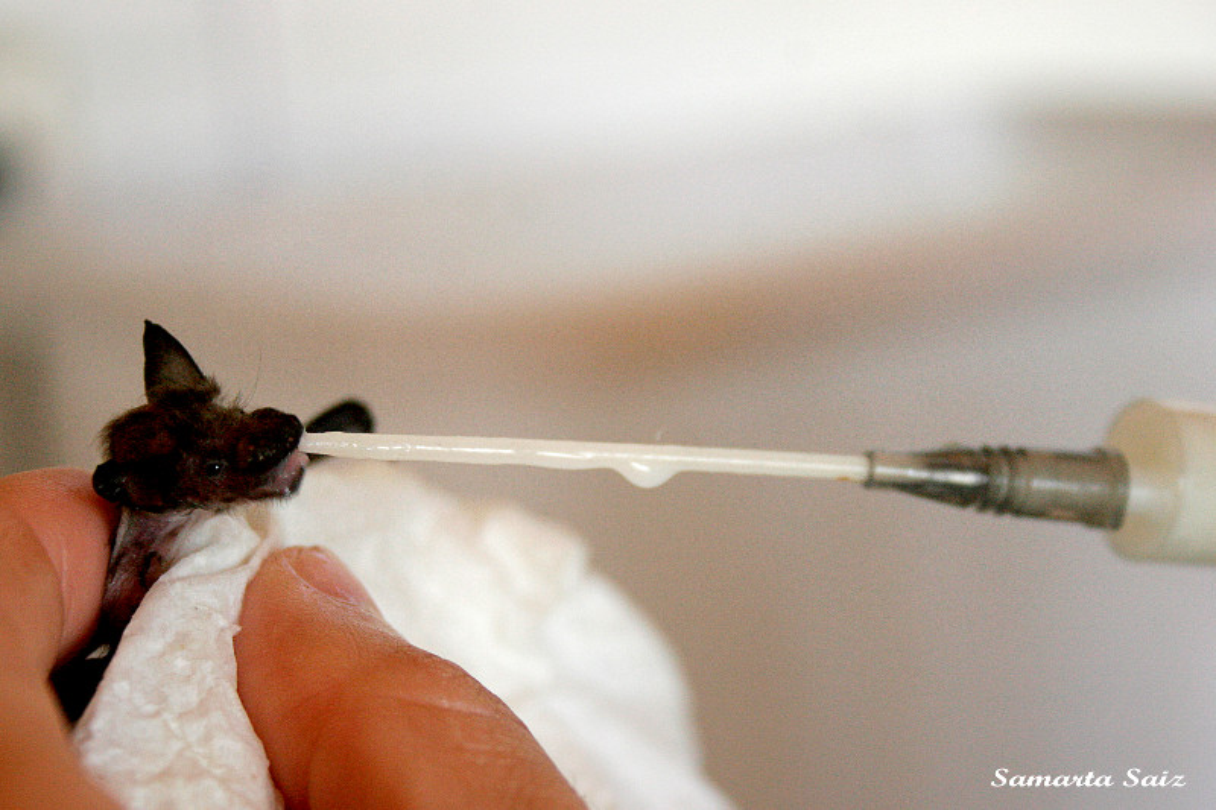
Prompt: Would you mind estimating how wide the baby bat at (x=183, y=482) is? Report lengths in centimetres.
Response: 1.9 centimeters

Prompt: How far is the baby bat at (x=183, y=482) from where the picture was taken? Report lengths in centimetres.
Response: 13.1 centimeters

